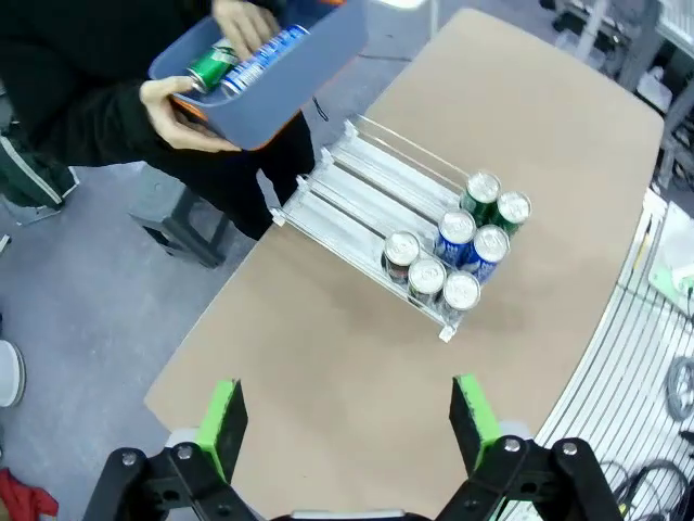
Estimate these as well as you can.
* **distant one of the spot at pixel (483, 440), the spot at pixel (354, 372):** The spot at pixel (354, 372)
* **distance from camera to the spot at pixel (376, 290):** 65.9 centimeters
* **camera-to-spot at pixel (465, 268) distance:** 58.6 centimeters
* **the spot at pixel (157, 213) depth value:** 130.7 centimeters
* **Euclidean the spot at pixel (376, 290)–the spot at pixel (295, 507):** 40.1 centimeters
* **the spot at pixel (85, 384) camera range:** 155.5 centimeters
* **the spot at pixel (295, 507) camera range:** 56.2 centimeters
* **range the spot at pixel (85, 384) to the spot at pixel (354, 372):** 166.6 centimeters
